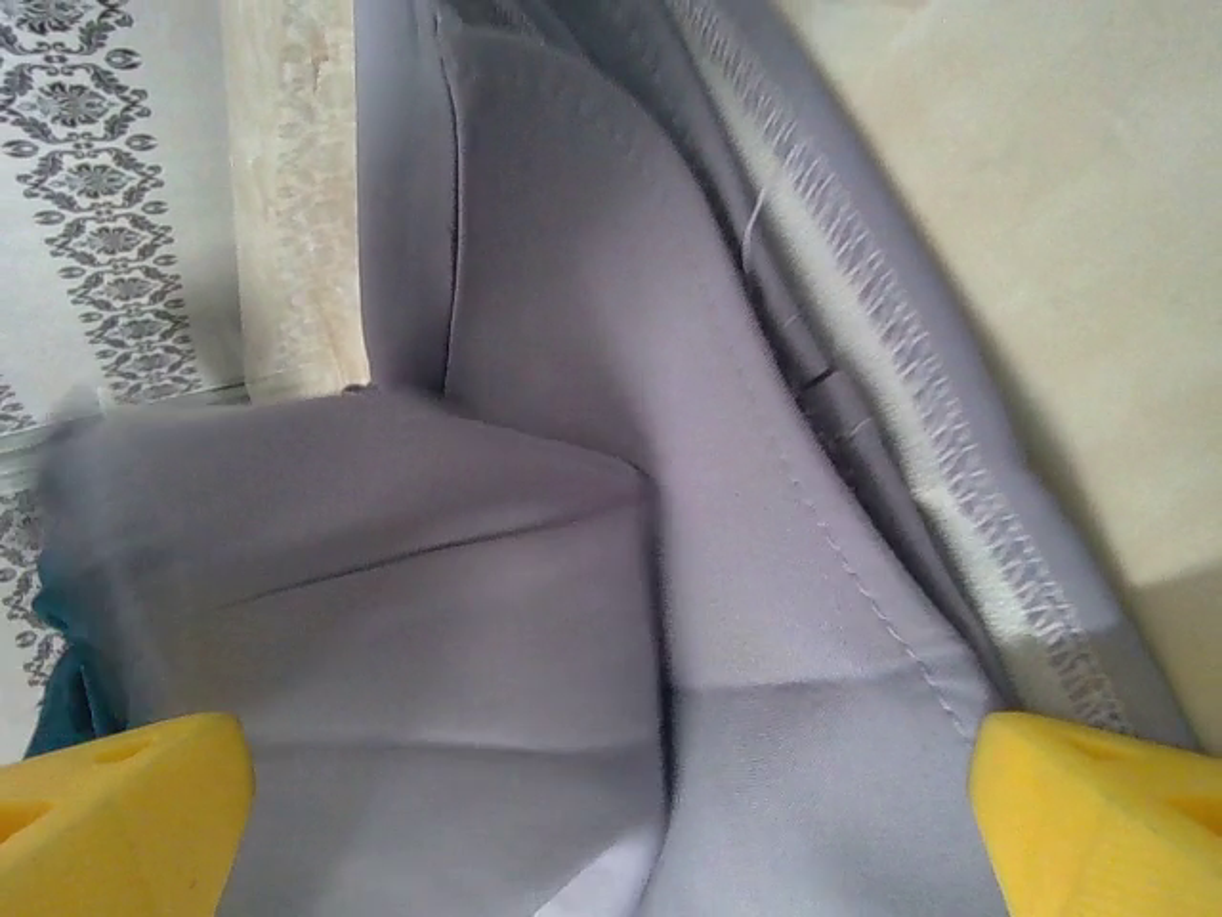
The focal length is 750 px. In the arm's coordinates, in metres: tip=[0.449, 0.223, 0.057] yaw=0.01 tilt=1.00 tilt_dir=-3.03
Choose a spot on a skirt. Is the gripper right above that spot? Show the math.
Skirt: pixel (573, 612)
Where the gripper would land: (851, 622)
Error right in the image ≈ -0.045 m
Error up in the image ≈ -0.022 m
Image right, in the arm's axes = (cos(yaw), sin(yaw)) = (cos(0.01), sin(0.01)) = (1.000, 0.010)
Image up, in the arm's axes = (-sin(yaw), cos(yaw)) = (-0.010, 1.000)
Move = error right · image right + error up · image up = -0.045 · (1.000, 0.010) + (-0.022) · (-0.010, 1.000) = (-0.045, -0.022) m
New position = tip + move = (0.449, 0.223) + (-0.045, -0.022) = (0.404, 0.201) m
Length of the move = √((-0.045)² + (-0.022)²) = 0.050 m
Lined up (within 0.02 m)? 0.050 ≥ 0.02, so no
